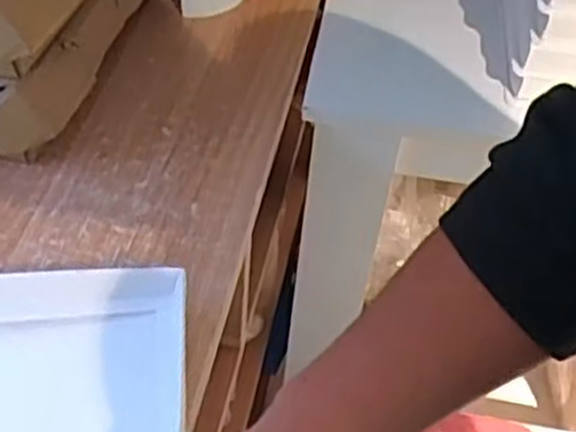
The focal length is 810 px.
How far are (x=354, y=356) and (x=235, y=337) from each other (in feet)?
1.195

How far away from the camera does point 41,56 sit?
0.581 metres

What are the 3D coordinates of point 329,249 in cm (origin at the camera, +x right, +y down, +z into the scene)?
(4.1, 3.3, 82.1)

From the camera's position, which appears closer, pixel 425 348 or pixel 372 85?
pixel 425 348

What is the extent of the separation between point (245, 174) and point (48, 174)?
0.514ft

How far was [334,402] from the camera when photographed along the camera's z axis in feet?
1.245

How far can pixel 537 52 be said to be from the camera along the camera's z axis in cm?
70.5

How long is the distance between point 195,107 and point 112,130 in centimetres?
7.6

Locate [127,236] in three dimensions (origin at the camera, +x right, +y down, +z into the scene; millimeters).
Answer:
(-119, 15, 603)

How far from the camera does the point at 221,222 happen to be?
2.038 ft

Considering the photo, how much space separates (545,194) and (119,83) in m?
0.458

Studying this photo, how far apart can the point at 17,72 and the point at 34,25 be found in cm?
4.1

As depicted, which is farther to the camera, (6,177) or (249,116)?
(249,116)

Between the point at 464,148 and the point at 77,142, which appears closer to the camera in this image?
the point at 77,142

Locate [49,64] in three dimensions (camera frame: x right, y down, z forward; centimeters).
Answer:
(-17.8, -11.3, 59.7)

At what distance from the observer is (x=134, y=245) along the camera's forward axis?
59.9 centimetres

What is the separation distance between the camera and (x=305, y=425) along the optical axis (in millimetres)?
382

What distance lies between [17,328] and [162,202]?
5.94 inches

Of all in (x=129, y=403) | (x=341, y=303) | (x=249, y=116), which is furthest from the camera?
(x=341, y=303)

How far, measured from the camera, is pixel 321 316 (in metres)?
0.853

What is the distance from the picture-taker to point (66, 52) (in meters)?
0.612

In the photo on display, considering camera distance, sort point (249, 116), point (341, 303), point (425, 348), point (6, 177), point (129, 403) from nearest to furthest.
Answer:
point (425, 348) < point (129, 403) < point (6, 177) < point (249, 116) < point (341, 303)

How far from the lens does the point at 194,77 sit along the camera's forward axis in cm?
73.2
